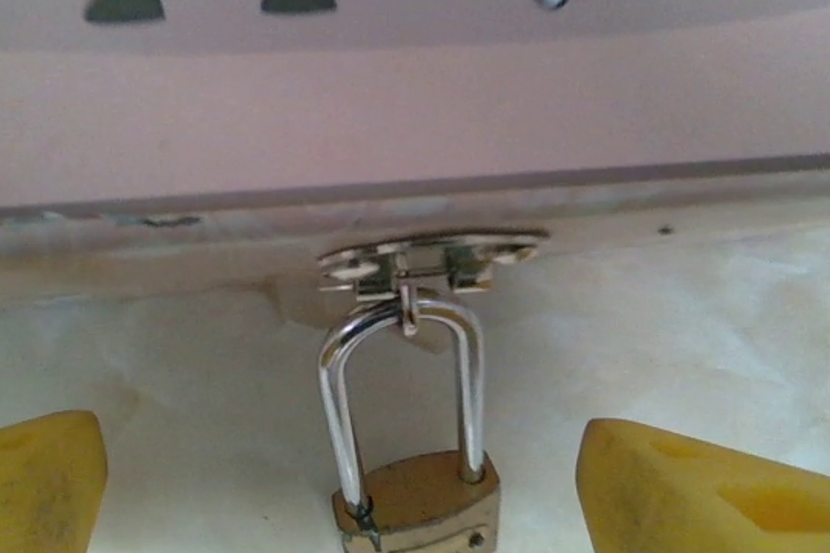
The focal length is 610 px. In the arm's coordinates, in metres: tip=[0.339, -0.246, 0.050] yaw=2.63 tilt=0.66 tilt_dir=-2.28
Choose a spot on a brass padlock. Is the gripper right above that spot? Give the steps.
Brass padlock: at (420, 521)
Where the gripper would land: (315, 418)
Offset right in the picture ≈ 0.016 m
Offset up in the picture ≈ -0.014 m
Picture right, in the arm's axes = (cos(yaw), sin(yaw)) = (cos(2.63), sin(2.63)) = (-0.872, 0.490)
Picture up, in the arm's axes = (-sin(yaw), cos(yaw)) = (-0.490, -0.872)
Move = offset right * picture right + offset up * picture up = 0.016 * (-0.872, 0.490) + (-0.014) * (-0.490, -0.872) = (-0.007, 0.020) m
Target = tip + move = (0.339, -0.246) + (-0.007, 0.020) = (0.332, -0.226) m
Distance to move = sqrt((-0.007)^2 + 0.020^2) = 0.021 m
Lined up (within 0.02 m)? 0.021 >= 0.02, so no
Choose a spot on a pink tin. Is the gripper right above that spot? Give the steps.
Pink tin: at (348, 114)
Where the gripper would land: (315, 418)
Offset right in the picture ≈ -0.007 m (measured parallel to the ground, though from here the point appears right of the landing spot)
Offset up in the picture ≈ 0.035 m
Picture right, in the arm's axes = (cos(yaw), sin(yaw)) = (cos(2.63), sin(2.63)) = (-0.872, 0.490)
Picture up, in the arm's axes = (-sin(yaw), cos(yaw)) = (-0.490, -0.872)
Move = offset right * picture right + offset up * picture up = -0.007 * (-0.872, 0.490) + 0.035 * (-0.490, -0.872) = (-0.011, -0.034) m
Target = tip + move = (0.339, -0.246) + (-0.011, -0.034) = (0.328, -0.280) m
Distance to move = sqrt((-0.011)^2 + (-0.034)^2) = 0.036 m
Lined up (within 0.02 m)? 0.036 >= 0.02, so no
